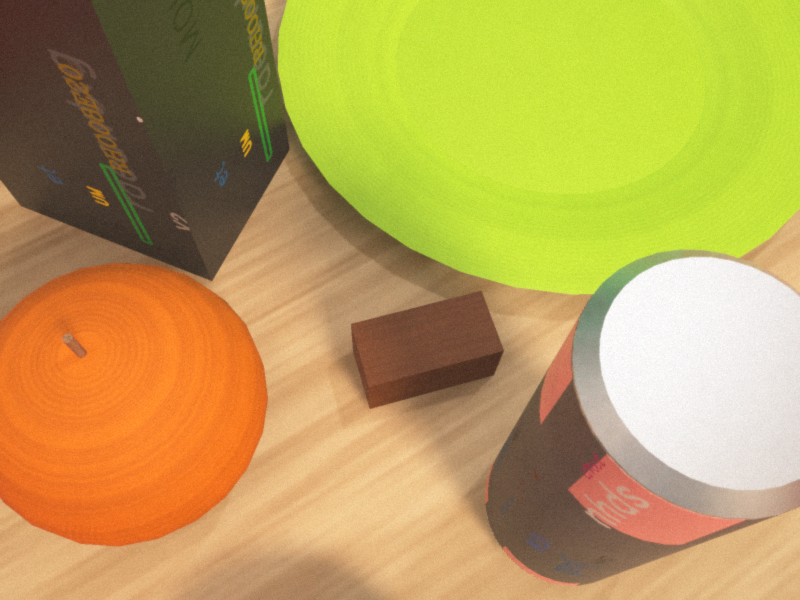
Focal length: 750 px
Q: Calculate the distance from the block seen at <426, 349> to the can seen at <655, 421>.
A: 12.8 centimetres.
Q: Calculate the distance from the point at <61, 124> to the point at <773, 142>.
A: 27.1 centimetres.
Q: Calculate the distance from the point at <556, 393> to the point at <393, 334>.
A: 10.9 centimetres.
